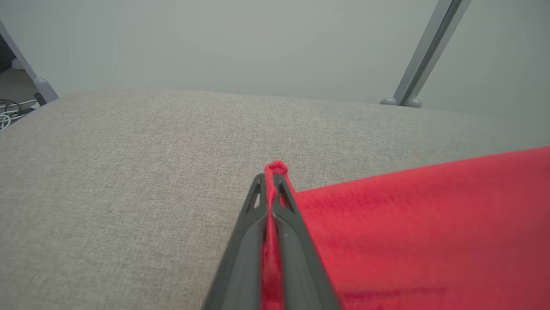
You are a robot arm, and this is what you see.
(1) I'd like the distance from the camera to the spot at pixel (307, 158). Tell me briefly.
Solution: Approximately 186 mm.
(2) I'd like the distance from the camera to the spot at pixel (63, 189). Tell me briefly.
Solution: Approximately 158 mm.
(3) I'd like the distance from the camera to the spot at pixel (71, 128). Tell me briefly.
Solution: Approximately 219 mm.
